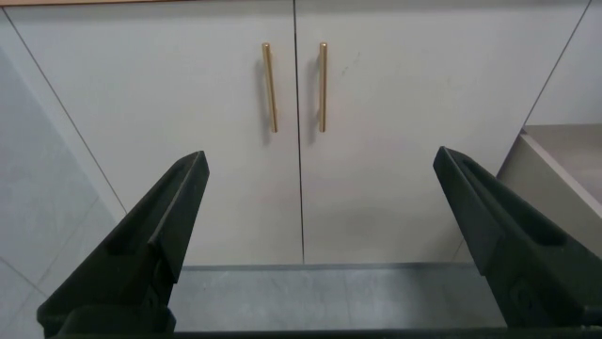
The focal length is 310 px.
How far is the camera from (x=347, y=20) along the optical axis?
14.58 inches

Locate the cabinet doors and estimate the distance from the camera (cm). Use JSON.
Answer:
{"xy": [378, 141], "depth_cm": 49.4}

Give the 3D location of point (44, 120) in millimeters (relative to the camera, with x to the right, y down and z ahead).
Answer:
(-390, -81, 471)

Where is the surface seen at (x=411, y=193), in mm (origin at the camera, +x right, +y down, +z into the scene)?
(209, 38, 575)

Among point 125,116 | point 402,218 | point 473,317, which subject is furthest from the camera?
point 473,317

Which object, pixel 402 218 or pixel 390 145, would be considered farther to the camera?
pixel 402 218

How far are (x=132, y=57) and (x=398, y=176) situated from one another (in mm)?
448

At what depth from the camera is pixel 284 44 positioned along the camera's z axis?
0.390 metres

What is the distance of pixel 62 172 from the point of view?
0.518m

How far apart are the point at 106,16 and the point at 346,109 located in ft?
1.064

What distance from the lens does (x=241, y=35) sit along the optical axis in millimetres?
382

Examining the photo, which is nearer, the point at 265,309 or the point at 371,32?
the point at 371,32

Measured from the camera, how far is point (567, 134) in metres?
0.494

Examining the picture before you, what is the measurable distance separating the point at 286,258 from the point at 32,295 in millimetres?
450

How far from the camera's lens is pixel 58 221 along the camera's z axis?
51.5 centimetres

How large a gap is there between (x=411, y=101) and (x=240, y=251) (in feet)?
1.554

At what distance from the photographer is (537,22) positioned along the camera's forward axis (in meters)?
0.377

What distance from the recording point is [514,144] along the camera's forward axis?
532mm
